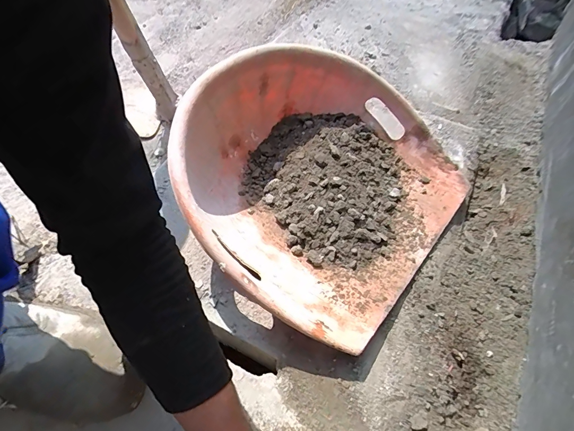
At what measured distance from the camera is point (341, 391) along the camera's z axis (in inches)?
16.78

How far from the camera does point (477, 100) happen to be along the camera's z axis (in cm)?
81.2

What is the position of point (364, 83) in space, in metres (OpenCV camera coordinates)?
(0.136, -0.232, 0.608)

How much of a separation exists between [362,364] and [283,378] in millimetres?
102

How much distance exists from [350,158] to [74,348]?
1.549 feet

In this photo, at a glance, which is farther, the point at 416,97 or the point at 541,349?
the point at 416,97

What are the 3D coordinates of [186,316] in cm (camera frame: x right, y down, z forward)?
(-9.5, 9.5, 32.6)

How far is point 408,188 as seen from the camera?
60.4 cm

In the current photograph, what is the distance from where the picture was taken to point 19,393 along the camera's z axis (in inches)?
14.48

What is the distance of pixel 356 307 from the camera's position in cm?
46.2

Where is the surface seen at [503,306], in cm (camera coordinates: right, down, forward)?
(31.6, 13.3, 50.5)

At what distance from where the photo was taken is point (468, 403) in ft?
1.43

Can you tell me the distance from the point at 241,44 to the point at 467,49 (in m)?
0.62

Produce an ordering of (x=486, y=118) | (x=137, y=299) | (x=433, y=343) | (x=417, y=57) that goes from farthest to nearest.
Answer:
1. (x=417, y=57)
2. (x=486, y=118)
3. (x=433, y=343)
4. (x=137, y=299)

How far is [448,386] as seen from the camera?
0.44 metres

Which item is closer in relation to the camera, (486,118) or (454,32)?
(486,118)

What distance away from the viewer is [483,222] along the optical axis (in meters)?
0.61

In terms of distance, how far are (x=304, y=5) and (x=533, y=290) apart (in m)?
0.96

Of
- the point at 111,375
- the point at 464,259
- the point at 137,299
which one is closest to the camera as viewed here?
the point at 137,299

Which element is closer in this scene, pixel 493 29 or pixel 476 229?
pixel 476 229

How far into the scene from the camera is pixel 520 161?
0.68m

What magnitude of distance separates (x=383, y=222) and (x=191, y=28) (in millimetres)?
836

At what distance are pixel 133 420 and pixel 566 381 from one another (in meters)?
0.46
